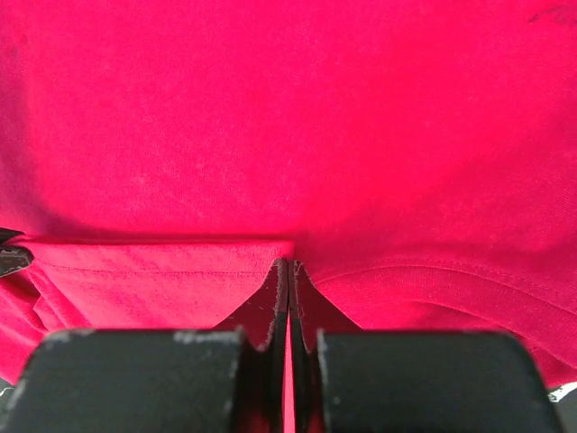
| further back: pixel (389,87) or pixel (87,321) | Pixel (87,321) |
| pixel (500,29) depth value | 10.8 cm |
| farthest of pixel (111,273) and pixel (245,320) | Pixel (111,273) |
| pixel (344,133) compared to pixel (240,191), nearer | Pixel (344,133) |
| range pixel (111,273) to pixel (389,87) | 15.9 cm |
